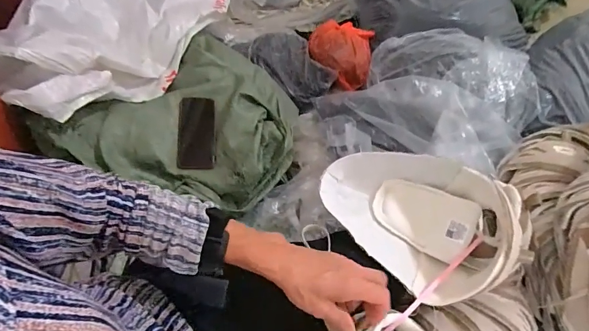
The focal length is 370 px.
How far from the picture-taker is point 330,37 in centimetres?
93.8

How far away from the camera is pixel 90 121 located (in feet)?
2.525

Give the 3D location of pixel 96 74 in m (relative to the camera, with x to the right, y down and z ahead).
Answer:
(-0.391, -0.180, 0.729)

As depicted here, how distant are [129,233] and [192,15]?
72.6cm

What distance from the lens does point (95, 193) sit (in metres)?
0.336

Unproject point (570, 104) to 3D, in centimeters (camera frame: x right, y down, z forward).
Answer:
(68.6, -15.2, 91.3)

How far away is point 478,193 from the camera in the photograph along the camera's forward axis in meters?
0.452

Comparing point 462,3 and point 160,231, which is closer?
point 160,231

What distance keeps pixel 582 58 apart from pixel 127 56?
114.1cm

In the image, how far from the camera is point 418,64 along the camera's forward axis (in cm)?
87.1

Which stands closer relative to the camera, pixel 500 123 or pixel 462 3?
pixel 500 123

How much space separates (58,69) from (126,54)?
0.225m

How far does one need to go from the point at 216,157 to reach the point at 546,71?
83.9 centimetres

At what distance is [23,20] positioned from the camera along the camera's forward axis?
2.515 feet

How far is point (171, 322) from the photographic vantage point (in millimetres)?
404

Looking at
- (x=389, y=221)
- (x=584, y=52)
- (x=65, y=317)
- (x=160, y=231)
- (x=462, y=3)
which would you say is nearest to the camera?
(x=65, y=317)

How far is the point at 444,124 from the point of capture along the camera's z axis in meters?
0.807

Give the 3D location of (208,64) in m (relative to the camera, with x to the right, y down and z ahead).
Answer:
(-0.208, -0.244, 0.891)

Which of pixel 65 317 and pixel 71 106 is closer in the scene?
pixel 65 317

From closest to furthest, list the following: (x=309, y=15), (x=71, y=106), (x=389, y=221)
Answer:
(x=389, y=221) < (x=71, y=106) < (x=309, y=15)

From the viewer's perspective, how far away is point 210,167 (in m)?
0.797

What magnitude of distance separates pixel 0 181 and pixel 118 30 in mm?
781

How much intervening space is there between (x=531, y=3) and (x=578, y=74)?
1.305 feet
